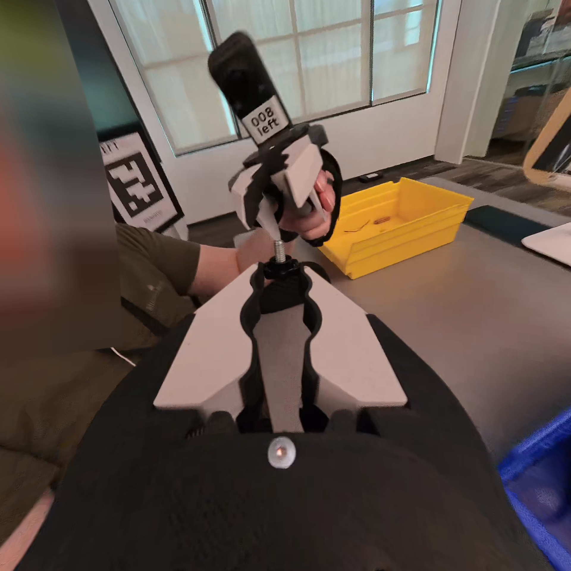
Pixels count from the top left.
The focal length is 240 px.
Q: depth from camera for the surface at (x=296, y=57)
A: roughly 234.6 cm
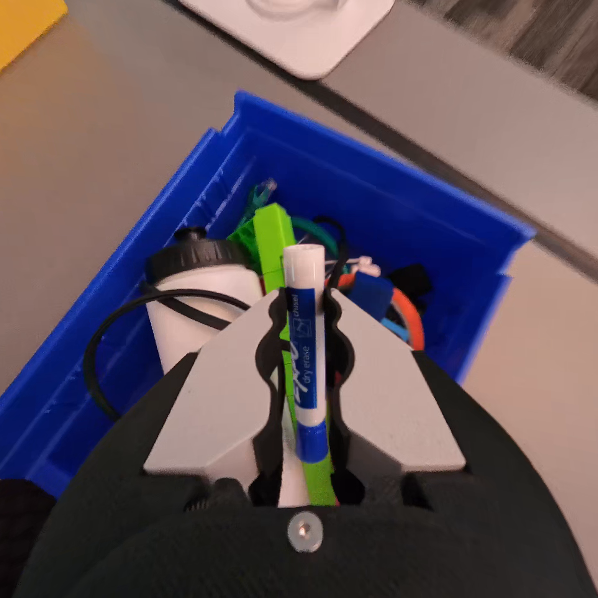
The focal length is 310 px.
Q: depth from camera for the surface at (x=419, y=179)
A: roughly 19.7 cm
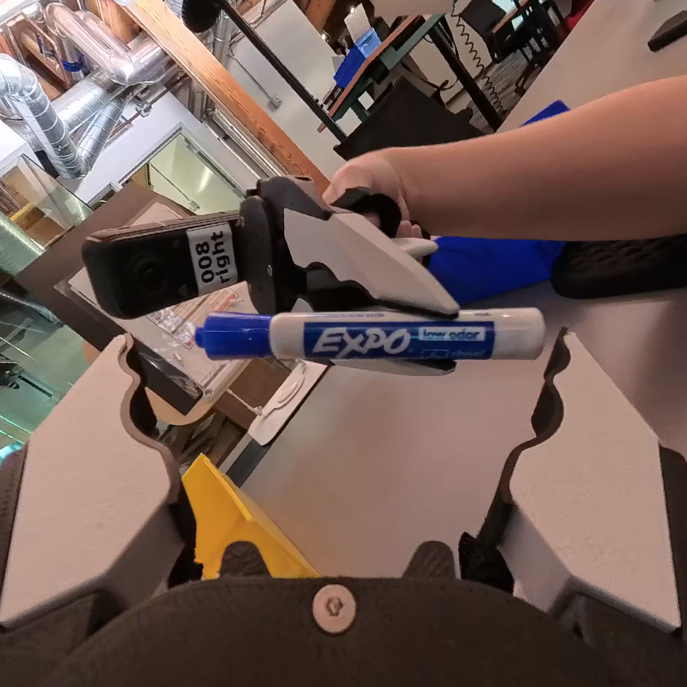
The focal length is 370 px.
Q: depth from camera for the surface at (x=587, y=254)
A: roughly 33.9 cm
